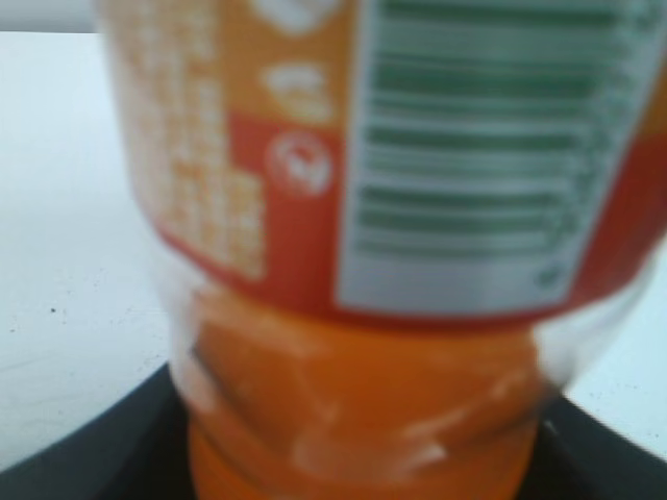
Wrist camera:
more distant: the spot at (x=91, y=384) or the spot at (x=96, y=219): The spot at (x=96, y=219).
straight-line distance the spot at (x=91, y=384) to the spot at (x=69, y=98): 185 mm.
spatial distance the spot at (x=107, y=249) to the spot at (x=39, y=331): 42 mm.
the spot at (x=89, y=322) z-depth: 163 mm.
farthest of the spot at (x=39, y=331) and the spot at (x=69, y=98): The spot at (x=69, y=98).
distance from camera to the spot at (x=40, y=140): 249 mm.
